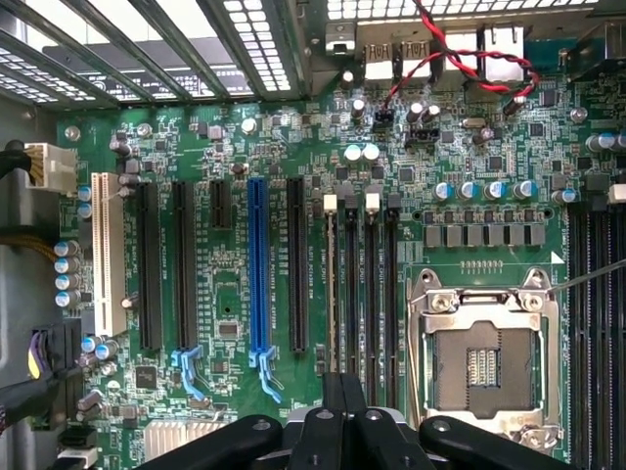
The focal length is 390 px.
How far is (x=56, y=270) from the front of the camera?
0.714 feet

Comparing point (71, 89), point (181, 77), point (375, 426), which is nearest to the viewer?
point (375, 426)

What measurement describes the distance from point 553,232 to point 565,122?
0.188 ft

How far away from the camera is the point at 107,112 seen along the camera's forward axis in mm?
214

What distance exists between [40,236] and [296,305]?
145 mm

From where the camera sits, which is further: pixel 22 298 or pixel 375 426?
pixel 22 298

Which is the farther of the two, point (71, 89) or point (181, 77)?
point (181, 77)

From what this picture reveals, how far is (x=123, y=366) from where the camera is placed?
217mm

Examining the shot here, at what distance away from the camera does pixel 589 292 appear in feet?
0.65

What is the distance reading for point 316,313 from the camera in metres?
0.21

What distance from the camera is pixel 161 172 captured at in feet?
0.70

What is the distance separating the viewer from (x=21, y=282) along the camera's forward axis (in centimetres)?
19.8

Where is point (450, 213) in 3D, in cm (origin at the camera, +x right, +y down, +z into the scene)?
(7.2, -1.3, 20.2)

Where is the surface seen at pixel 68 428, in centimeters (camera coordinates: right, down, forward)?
(-13.9, 10.8, 21.7)

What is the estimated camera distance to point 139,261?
20.9 centimetres

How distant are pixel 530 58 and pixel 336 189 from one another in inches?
4.55

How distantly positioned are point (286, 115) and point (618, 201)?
0.552 feet

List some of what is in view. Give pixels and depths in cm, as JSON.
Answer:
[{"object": "board", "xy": [245, 323], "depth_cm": 21.1}, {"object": "processor socket", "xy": [485, 365], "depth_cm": 20.0}]
